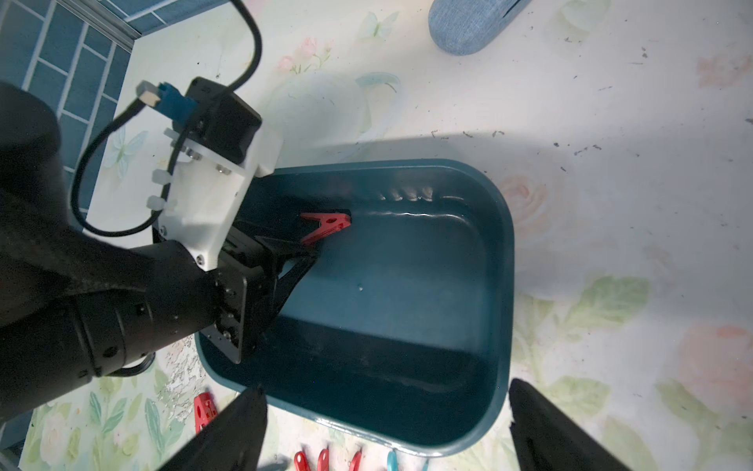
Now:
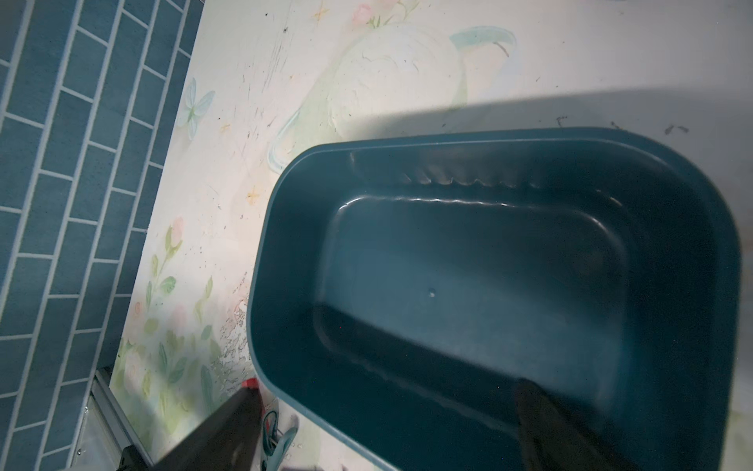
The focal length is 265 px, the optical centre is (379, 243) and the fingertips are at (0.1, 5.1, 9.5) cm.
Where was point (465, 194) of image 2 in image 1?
[378, 207]
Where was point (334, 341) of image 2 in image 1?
[284, 341]
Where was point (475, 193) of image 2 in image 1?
[385, 206]
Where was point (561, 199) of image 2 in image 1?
[442, 207]
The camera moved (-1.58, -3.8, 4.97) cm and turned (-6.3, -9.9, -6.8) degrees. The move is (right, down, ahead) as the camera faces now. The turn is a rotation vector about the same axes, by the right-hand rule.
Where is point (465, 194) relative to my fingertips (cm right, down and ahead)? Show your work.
Same point in image 1: (378, 207)
Lens distortion: small
Without the rotation = (378, 207) rotated by (6.3, 9.9, 6.8) degrees = (431, 179)
Parallax in x = 431 - 465 = -34 px
Pixels from centre = 431 - 379 = 52 px
Depth = (focal length * move right - pixels from centre * move ahead) / parallax = (265 * (-1.58) - 52 * 4.97) / (-34) = (-418.7 - 258.44) / (-34) = -677.14 / (-34) = 19.9 cm
Right of the camera ≈ 6.5 cm
Down from the camera ≈ -3.5 cm
From the fingertips = (right, down, depth) - fingertips = (6.5, -3.5, 19.9) - (0.1, 5.1, 9.5) = (6.4, -8.6, 10.4) cm
If I closed now, would that point be between the fingertips? no
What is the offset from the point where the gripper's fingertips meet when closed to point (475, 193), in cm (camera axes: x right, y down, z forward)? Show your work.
Same point in image 1: (385, 206)
Lens distortion: small
Without the rotation = (385, 206) rotated by (6.3, 9.9, 6.8) degrees = (438, 178)
Parallax in x = 438 - 475 = -37 px
Pixels from centre = 438 - 379 = 59 px
Depth = (focal length * move right - pixels from centre * move ahead) / parallax = (265 * (-1.58) - 59 * 4.97) / (-37) = (-418.7 - 293.23) / (-37) = -711.93 / (-37) = 19.2 cm
Right of the camera ≈ 6.9 cm
Down from the camera ≈ -3.4 cm
From the fingertips = (right, down, depth) - fingertips = (6.9, -3.4, 19.2) - (0.1, 5.1, 9.5) = (6.8, -8.5, 9.7) cm
If I closed now, would that point be between the fingertips? no
